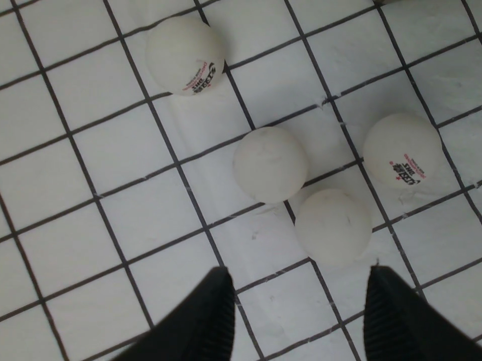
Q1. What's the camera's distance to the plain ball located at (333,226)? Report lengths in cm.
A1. 22.1 cm

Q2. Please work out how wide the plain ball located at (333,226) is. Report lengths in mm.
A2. 37 mm

